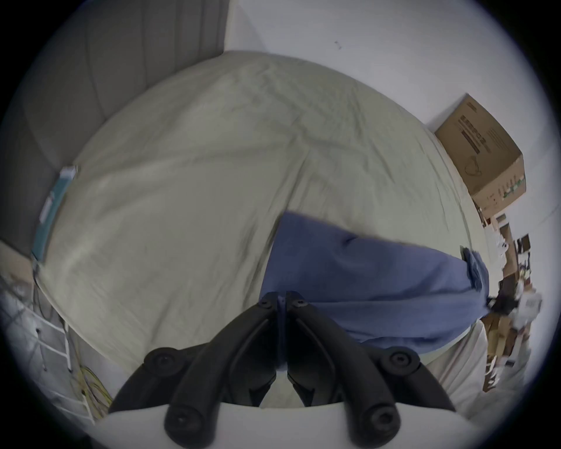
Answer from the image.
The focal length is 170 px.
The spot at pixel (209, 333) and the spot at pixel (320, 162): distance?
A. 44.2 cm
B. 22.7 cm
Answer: B
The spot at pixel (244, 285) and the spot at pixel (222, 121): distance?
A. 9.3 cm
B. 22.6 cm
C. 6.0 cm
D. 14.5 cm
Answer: B
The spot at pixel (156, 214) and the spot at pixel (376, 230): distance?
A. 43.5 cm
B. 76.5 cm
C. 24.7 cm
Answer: C
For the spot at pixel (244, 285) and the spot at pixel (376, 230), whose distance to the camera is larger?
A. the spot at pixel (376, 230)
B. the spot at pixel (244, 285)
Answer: A
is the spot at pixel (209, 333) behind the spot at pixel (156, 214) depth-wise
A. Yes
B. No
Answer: B
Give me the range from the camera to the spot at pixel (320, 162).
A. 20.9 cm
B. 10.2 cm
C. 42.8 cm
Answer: A
